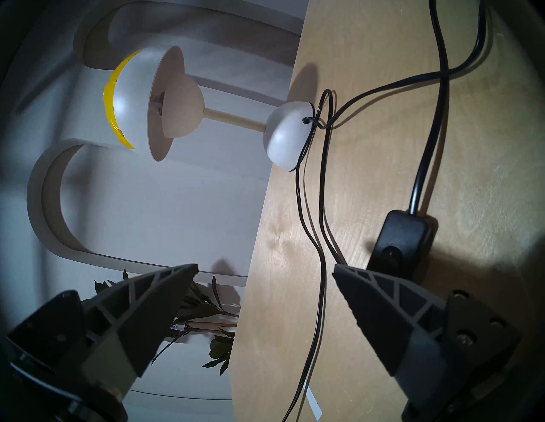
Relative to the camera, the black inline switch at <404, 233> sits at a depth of 111 mm.
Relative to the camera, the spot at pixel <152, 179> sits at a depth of 1421 mm.
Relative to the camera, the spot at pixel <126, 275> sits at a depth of 1093 mm.
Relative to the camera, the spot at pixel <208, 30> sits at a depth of 1443 mm.
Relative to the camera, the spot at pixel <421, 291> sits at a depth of 67 mm.
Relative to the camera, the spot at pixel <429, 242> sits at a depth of 111 mm.
